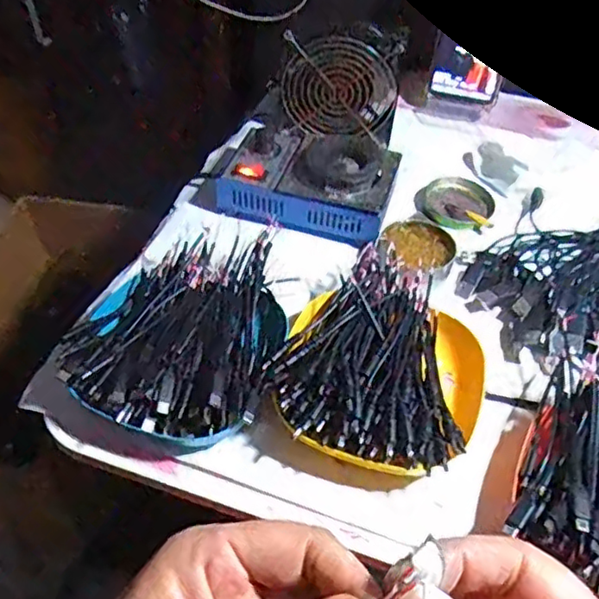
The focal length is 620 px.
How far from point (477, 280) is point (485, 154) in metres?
0.171

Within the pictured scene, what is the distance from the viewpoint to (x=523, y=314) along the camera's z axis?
1.620 ft

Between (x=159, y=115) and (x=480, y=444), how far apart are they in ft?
2.331

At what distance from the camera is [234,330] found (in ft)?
1.448

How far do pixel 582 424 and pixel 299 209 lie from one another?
0.925 feet

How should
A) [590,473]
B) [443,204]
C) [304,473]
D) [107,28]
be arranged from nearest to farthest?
[590,473]
[304,473]
[443,204]
[107,28]

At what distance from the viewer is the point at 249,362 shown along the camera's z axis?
1.404 feet

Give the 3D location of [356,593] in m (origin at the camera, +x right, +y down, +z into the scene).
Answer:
(0.017, 0.091, 0.192)

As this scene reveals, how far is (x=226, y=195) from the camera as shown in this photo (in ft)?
1.822

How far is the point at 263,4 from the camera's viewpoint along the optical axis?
0.751 m

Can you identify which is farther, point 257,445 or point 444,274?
point 444,274

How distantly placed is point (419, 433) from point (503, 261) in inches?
8.31

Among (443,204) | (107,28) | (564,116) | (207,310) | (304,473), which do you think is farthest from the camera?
(107,28)

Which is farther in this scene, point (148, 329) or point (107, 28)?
point (107, 28)

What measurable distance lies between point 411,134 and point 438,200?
145 millimetres

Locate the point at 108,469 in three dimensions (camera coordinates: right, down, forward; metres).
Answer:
(-0.125, 0.111, 0.408)

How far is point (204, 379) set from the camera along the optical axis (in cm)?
41.2

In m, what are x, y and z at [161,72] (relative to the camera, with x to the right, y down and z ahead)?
(-0.195, -0.321, 0.882)

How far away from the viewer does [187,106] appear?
0.926 m

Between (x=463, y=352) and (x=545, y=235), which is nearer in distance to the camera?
(x=463, y=352)

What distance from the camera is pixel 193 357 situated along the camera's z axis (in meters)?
0.423

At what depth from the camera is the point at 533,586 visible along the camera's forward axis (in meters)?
0.190

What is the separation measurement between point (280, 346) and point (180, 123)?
619 mm
